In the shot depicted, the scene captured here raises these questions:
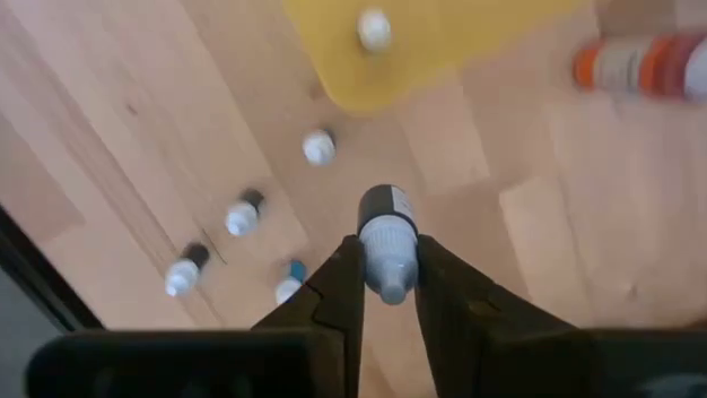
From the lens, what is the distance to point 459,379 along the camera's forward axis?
7.1 centimetres

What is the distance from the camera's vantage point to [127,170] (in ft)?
0.821

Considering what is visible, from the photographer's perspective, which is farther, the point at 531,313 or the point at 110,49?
the point at 110,49

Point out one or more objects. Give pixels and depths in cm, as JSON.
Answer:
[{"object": "pale cap", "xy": [386, 226], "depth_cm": 10.0}, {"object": "orange-red bottle", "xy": [647, 63], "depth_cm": 18.4}]

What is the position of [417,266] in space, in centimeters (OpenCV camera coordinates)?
(1.6, 1.7, 9.4)

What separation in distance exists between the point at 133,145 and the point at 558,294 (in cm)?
34.2

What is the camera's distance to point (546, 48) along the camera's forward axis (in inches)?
9.32

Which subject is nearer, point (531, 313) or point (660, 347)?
point (660, 347)

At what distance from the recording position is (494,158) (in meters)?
0.260

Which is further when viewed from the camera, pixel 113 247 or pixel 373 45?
pixel 113 247

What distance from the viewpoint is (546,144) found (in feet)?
0.846

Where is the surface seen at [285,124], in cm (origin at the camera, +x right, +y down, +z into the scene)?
(-4.6, -5.0, 24.6)

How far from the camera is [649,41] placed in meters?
0.191

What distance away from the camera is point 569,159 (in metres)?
0.262

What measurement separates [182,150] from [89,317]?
162 millimetres

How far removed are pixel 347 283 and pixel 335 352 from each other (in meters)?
0.025

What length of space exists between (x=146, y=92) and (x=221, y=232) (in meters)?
0.106

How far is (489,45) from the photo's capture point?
23.5cm
